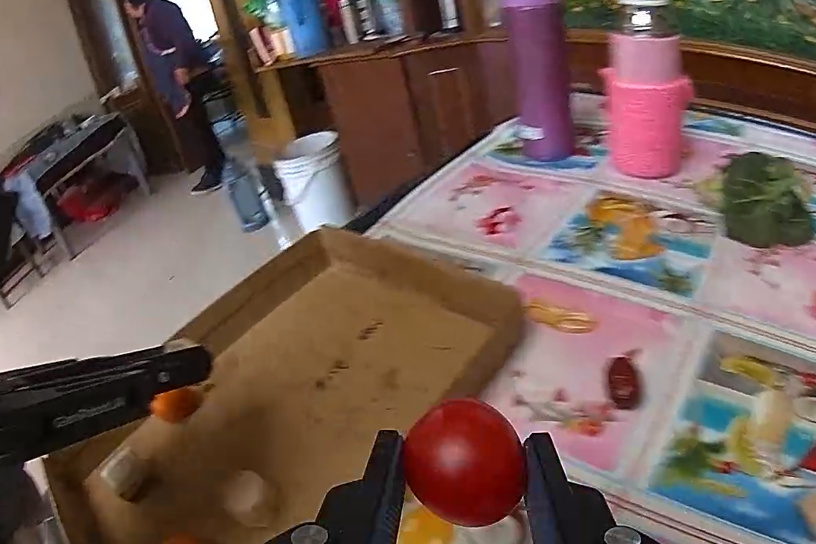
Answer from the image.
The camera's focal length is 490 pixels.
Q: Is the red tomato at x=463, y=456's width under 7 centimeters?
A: yes
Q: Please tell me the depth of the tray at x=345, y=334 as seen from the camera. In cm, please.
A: 33.9 centimeters
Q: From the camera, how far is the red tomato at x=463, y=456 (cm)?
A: 11.0 centimeters
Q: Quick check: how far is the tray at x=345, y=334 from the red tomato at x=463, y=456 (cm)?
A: 24.4 centimeters
